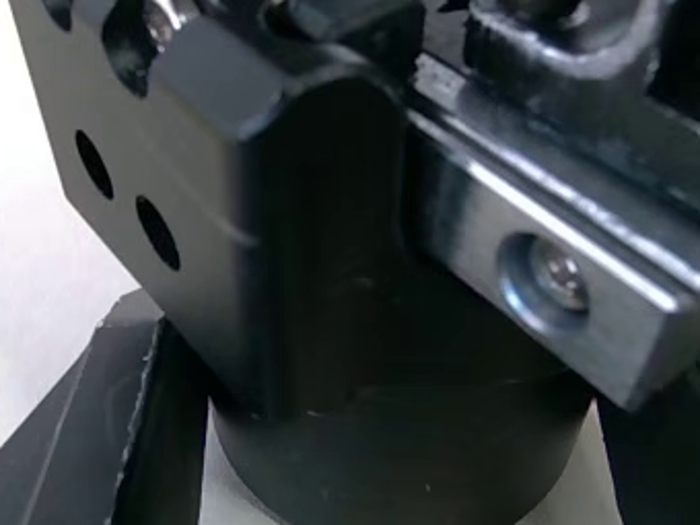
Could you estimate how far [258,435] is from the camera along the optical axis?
0.077 m

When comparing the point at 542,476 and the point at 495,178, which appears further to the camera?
the point at 542,476

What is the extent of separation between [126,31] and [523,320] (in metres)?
0.033

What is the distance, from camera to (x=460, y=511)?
0.262 feet

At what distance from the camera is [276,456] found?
78mm

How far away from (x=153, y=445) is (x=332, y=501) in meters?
0.023

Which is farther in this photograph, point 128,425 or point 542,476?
point 542,476

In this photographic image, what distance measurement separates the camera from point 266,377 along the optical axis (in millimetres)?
57

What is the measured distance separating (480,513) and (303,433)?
0.021 meters

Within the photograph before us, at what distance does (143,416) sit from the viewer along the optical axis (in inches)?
2.51

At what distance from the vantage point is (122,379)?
67 mm

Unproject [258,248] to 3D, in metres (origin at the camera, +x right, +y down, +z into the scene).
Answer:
(-0.006, -0.001, 0.051)

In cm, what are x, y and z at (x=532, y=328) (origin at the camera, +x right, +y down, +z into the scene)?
(1.1, 0.4, 5.1)

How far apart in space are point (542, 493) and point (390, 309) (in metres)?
0.043

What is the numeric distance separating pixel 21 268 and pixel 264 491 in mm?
56

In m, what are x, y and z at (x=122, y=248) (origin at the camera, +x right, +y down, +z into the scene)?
(-0.019, -0.001, 0.067)

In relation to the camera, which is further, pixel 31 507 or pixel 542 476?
pixel 542 476

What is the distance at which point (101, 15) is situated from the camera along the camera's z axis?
5.5 centimetres

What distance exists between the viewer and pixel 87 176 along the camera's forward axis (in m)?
0.065

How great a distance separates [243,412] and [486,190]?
0.124 ft

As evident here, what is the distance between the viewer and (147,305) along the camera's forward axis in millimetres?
76
